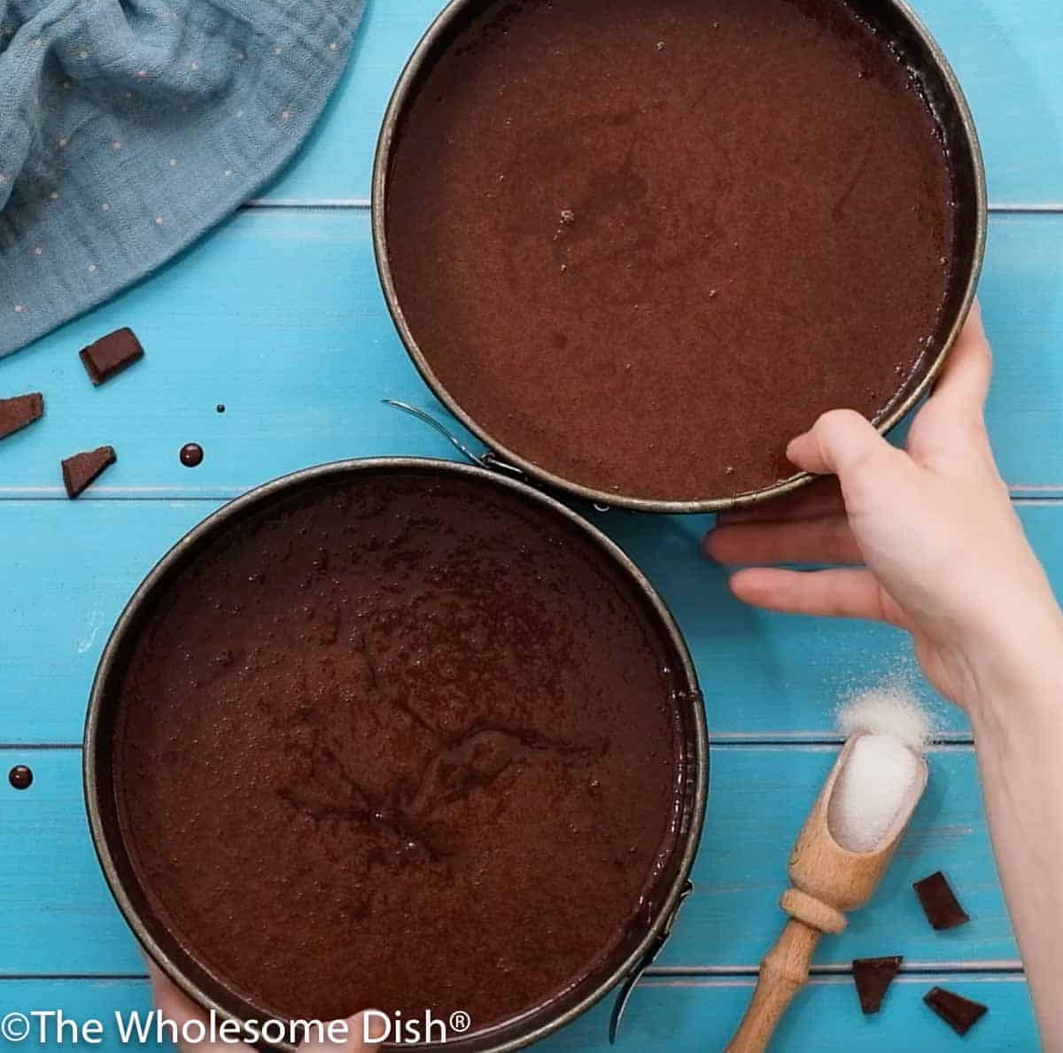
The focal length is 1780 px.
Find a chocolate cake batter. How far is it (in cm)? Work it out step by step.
Position in the image: (399, 754)
Opposite edges: (118, 792), (675, 716)
Apparent span = sqrt((675 - 118)^2 + (792 - 716)^2) = 562 px
True span ≈ 20.4 cm
Distance = focal length * true span / apparent span = 1780 * 20.4 / 562 = 64.6 cm
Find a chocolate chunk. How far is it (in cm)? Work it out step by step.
Position in the image: (111, 355)
Opposite edges: (86, 370), (136, 339)
Apparent span = sqrt((136 - 86)^2 + (370 - 339)^2) = 59 px
True span ≈ 2.3 cm
Distance = focal length * true span / apparent span = 1780 * 2.3 / 59 = 69.4 cm
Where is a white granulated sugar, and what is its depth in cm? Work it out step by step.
Position in the image: (871, 791)
Opposite edges: (846, 849), (895, 735)
Apparent span = sqrt((895 - 846)^2 + (849 - 735)^2) = 124 px
True span ≈ 4.7 cm
Distance = focal length * true span / apparent span = 1780 * 4.7 / 124 = 67.5 cm
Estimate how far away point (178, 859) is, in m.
0.644
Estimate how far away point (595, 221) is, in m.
0.646
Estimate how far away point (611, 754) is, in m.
0.651
